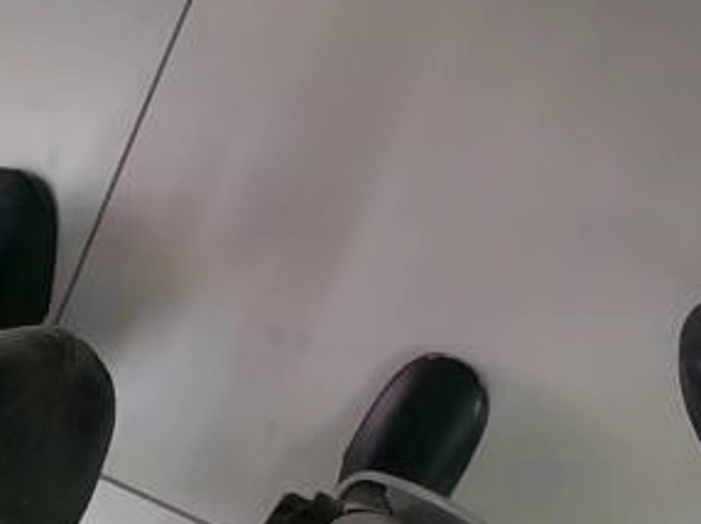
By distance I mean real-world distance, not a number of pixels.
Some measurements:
point (287, 199) distance from point (177, 62) = 116 millimeters
point (136, 123) camera range = 643 millimeters
point (287, 199) depth value = 635 millimeters
sensor-to-point (623, 224) distance = 617 millimeters
